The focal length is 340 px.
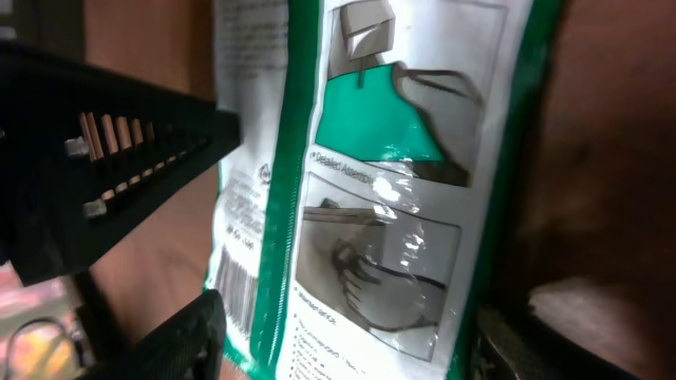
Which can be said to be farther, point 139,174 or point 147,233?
point 147,233

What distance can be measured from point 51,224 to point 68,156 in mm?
20

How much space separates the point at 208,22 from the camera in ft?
0.53

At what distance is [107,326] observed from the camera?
0.36 metres

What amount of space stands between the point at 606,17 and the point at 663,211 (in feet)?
0.13

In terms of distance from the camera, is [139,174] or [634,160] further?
[139,174]

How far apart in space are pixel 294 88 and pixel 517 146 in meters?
0.07

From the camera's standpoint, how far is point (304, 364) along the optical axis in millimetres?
130

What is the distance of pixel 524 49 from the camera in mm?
76

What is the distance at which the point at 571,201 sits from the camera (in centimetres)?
7.6

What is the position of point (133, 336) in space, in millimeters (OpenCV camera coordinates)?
(-189, 139, 319)

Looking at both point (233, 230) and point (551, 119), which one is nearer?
point (551, 119)

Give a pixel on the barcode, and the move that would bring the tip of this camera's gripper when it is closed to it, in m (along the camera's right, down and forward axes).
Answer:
[238,280], offset (-0.044, 0.007, 0.061)

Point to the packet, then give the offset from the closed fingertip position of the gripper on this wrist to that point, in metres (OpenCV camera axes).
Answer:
[391, 179], offset (0.016, -0.037, 0.002)

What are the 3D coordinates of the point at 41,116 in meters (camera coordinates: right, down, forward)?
(-0.077, -0.019, 0.089)

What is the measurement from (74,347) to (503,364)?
0.44 meters

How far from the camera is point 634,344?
73 mm

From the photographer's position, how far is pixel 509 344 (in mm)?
67

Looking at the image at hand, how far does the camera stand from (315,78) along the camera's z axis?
112mm
